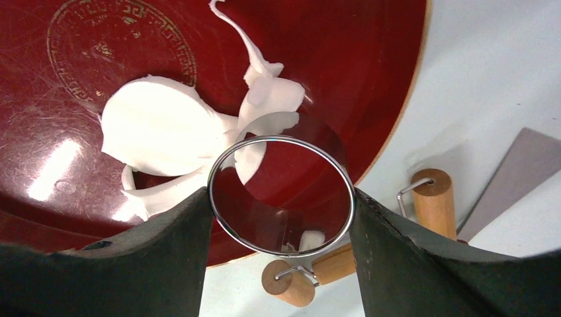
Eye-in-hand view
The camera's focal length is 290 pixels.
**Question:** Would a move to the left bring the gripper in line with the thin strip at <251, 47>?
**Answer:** Yes.

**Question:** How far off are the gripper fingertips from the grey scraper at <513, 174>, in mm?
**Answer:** 228mm.

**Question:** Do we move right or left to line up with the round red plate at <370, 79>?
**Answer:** Right.

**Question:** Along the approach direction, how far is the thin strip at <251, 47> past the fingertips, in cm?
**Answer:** 5.7cm.

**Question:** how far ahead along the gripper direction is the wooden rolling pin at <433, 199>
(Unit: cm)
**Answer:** 3.0cm.

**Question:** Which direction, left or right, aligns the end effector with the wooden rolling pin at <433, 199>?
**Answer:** Right.

